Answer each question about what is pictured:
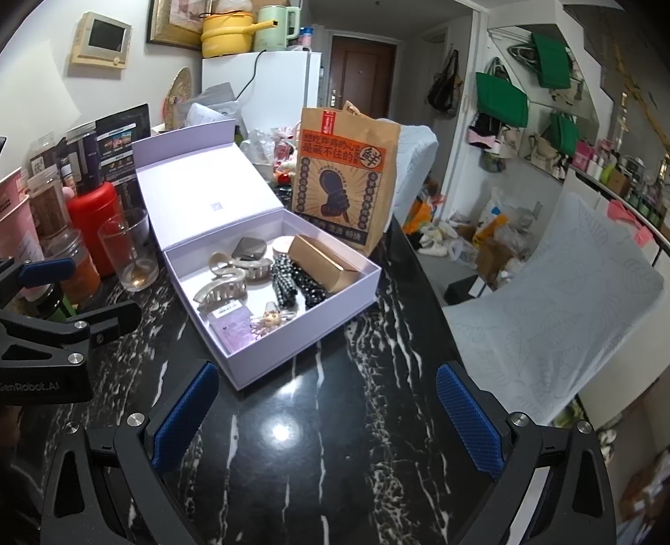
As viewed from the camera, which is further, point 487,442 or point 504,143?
point 504,143

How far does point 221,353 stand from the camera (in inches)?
8.78

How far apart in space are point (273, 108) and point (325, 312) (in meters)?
1.018

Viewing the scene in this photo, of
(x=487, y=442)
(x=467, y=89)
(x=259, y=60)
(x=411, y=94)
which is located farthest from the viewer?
(x=411, y=94)

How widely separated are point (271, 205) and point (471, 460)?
471 mm

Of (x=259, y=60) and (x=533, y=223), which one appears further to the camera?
(x=533, y=223)

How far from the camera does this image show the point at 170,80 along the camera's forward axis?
69.1cm

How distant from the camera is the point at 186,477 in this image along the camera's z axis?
162 millimetres

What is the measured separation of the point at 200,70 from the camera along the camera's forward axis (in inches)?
33.73

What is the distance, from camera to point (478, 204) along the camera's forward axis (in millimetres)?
1985

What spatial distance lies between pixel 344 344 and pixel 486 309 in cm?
63.6

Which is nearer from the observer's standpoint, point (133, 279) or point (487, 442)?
point (487, 442)

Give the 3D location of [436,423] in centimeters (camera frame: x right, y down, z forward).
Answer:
(10.9, 15.9, 23.7)

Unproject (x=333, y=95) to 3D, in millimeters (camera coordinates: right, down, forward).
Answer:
(-9, -2530, 3214)

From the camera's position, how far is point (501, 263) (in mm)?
1504

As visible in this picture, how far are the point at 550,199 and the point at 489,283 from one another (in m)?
0.915

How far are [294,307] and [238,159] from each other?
1.093ft

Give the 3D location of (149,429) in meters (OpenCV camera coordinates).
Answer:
(-0.057, 0.048, 0.057)

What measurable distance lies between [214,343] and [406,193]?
0.611m

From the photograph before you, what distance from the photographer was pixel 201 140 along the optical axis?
0.445m

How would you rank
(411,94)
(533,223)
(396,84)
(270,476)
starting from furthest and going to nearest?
(396,84) > (411,94) > (533,223) > (270,476)

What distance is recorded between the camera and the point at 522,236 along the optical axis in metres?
1.596

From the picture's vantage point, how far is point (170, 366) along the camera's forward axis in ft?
0.831
